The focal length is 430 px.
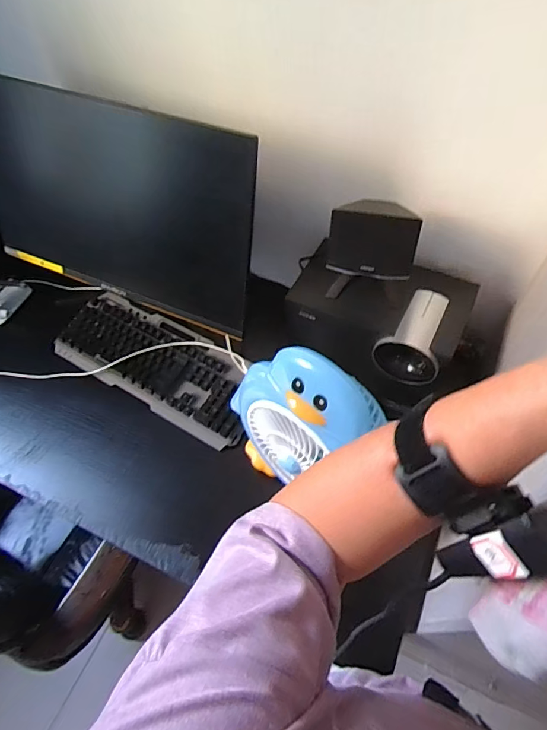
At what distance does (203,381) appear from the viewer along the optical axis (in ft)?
2.64

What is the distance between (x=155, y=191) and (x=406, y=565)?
1240 mm

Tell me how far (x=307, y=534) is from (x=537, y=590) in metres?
0.13

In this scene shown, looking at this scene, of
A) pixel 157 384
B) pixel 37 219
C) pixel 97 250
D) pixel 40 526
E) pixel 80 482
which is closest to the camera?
pixel 80 482

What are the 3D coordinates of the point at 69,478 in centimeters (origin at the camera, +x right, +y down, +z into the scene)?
(-34.9, 19.3, 73.8)

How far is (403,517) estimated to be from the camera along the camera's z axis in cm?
25.0

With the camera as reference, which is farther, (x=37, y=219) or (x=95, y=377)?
(x=37, y=219)

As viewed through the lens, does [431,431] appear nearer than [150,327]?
Yes

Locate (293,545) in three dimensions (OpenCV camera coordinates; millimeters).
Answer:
(13, 114, 273)

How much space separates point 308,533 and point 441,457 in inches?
3.96

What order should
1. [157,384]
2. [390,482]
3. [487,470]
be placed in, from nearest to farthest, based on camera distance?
[487,470] < [390,482] < [157,384]

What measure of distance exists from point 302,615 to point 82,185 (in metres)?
1.33

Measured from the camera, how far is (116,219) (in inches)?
52.69

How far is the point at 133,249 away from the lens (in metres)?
1.36

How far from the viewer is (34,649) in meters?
0.67

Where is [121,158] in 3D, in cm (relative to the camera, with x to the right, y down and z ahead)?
(-45.0, -61.4, 128.4)

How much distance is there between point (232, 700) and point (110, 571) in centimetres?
63.4

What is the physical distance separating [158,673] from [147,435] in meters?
0.58

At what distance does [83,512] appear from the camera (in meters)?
0.70

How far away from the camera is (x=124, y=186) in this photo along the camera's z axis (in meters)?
1.33

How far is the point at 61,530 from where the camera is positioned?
0.94 metres

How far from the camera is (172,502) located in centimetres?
74.3

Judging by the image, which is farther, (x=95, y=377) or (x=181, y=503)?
(x=95, y=377)
